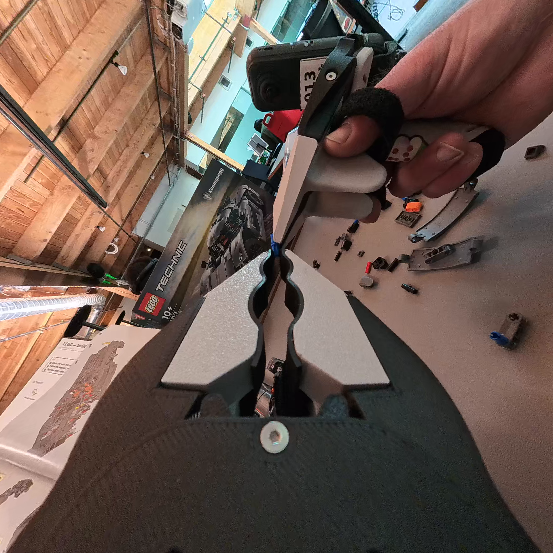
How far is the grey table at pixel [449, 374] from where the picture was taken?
16.8 centimetres
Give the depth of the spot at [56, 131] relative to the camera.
319.3 centimetres
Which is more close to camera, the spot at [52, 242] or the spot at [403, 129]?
the spot at [403, 129]
